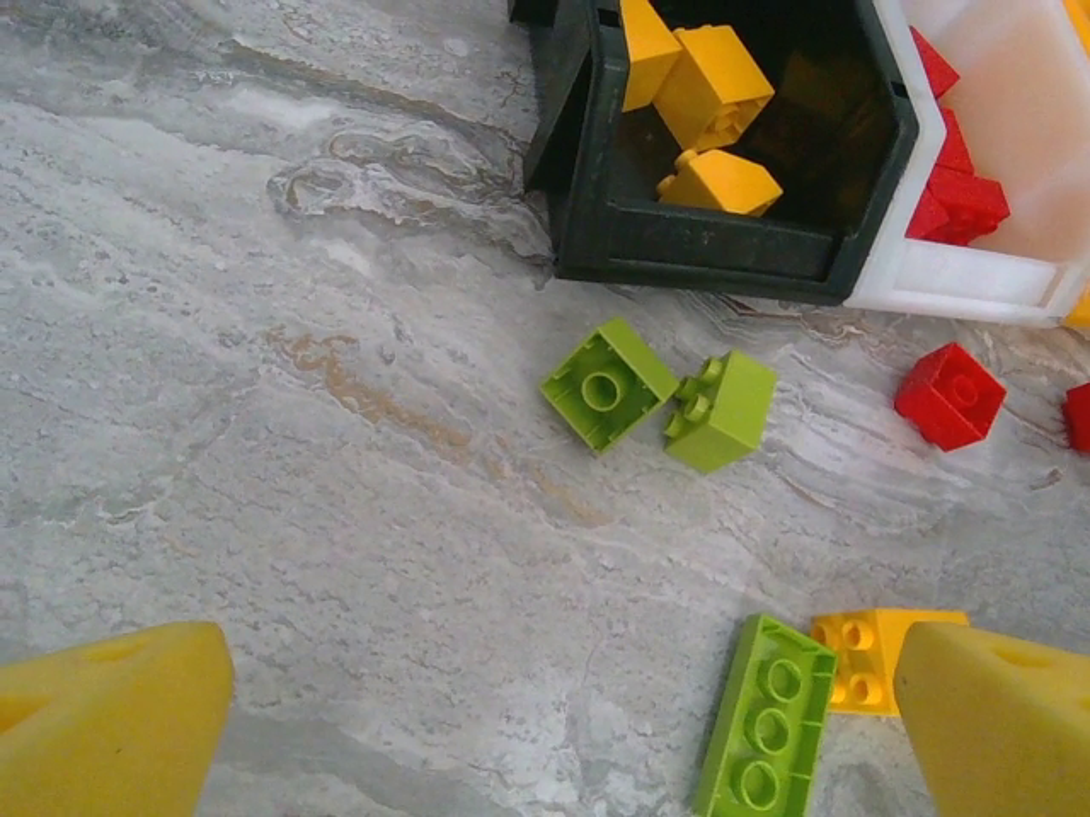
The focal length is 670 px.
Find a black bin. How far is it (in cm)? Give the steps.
Location: (835, 135)
Endpoints: (528, 151), (910, 151)
Span in the image = 910 - 528 = 382 px
True span ≈ 13.4 cm
Distance from the camera = focal length · true span / span in the image = 670 · 13.4 / 382 = 23.5 cm
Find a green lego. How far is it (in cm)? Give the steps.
Location: (770, 724)
Endpoints: (718, 713), (821, 736)
Span in the image = √((821 - 718)² + (736 - 713)²) = 106 px
True span ≈ 3.5 cm
Distance from the camera = focal length · true span / span in the image = 670 · 3.5 / 106 = 22.1 cm
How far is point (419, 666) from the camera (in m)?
0.190
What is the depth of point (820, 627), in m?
0.227
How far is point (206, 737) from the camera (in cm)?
8.8
